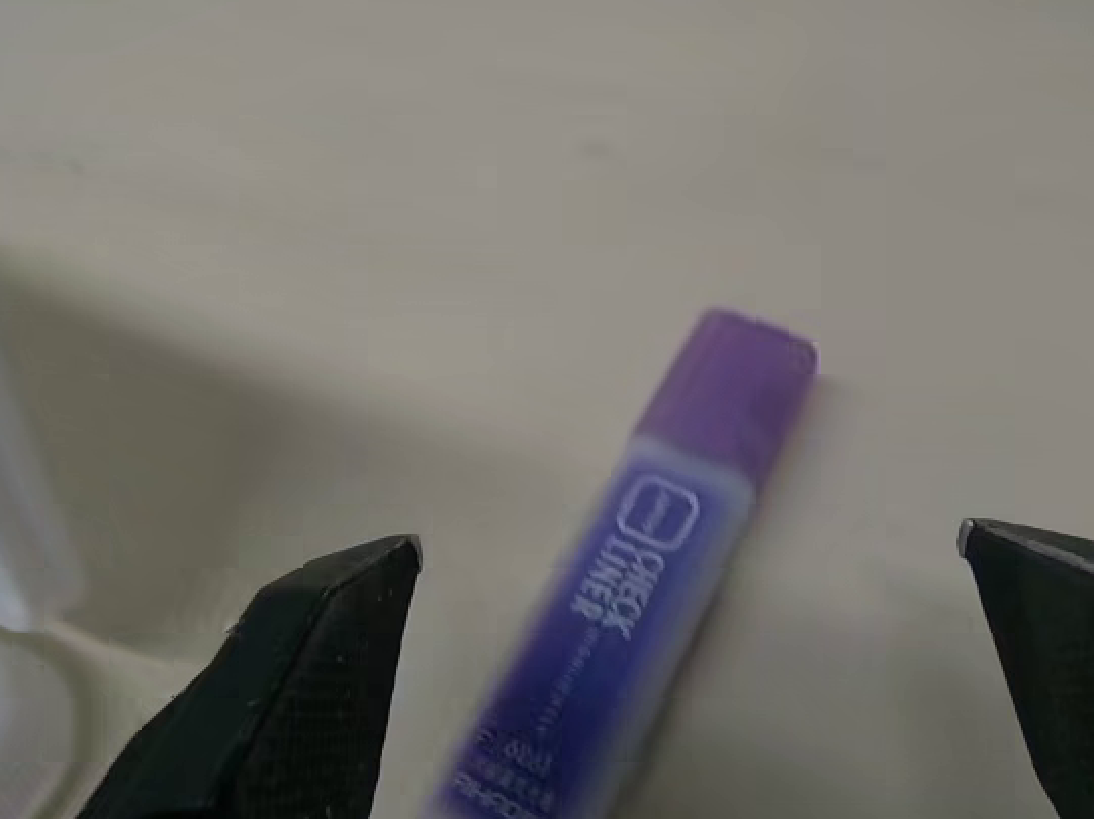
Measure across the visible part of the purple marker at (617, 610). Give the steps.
Physical size ≈ 2.3 cm
Endpoints: (560, 580), (688, 649)
Size in the image = √((688 - 560)² + (649 - 580)²) = 145 px
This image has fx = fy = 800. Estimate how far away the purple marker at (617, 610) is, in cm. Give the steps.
Distance = focal length × physical size / size in the image = 800 × 2.3 / 145 = 12.7 cm
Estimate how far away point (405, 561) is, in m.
0.10
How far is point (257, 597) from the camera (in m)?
0.08
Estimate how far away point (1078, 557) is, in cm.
7.9
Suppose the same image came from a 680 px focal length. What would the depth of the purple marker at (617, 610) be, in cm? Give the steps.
Distance = focal length × physical size / size in the image = 680 × 2.3 / 145 = 10.8 cm
